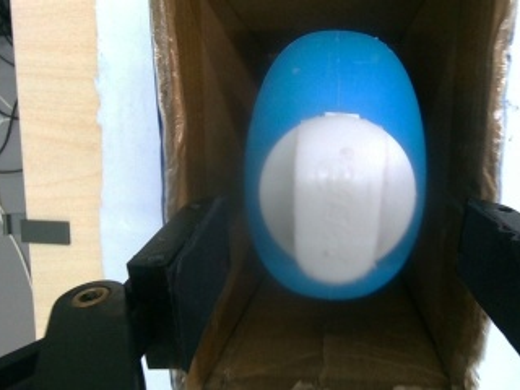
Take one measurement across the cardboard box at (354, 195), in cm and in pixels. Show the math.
Physical size ~ 8.3 cm
Endpoints: (168, 195), (494, 195)
Apparent size = 494 - 168 = 326 px
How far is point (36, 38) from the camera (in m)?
0.287
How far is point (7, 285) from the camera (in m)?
0.987
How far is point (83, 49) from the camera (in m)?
0.284
